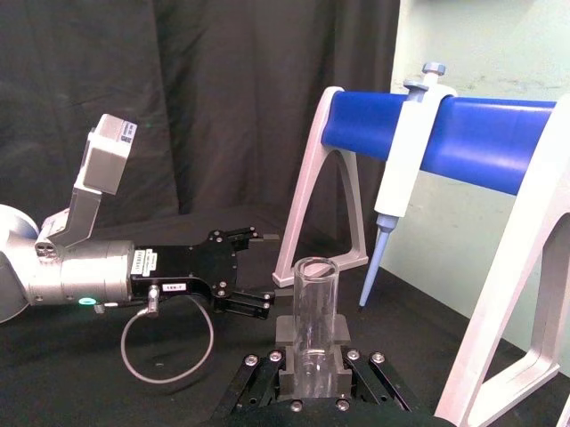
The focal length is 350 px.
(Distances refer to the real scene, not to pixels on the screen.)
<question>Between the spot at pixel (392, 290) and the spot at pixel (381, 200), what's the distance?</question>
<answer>approximately 0.243 meters</answer>
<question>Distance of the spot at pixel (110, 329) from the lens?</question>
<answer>approximately 0.420 meters</answer>
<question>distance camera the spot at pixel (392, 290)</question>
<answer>approximately 0.520 meters</answer>
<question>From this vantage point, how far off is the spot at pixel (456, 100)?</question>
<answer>approximately 0.305 meters</answer>
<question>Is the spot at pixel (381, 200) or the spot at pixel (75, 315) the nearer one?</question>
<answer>the spot at pixel (381, 200)</answer>
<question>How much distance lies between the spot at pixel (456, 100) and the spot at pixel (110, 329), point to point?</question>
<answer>approximately 0.447 meters</answer>
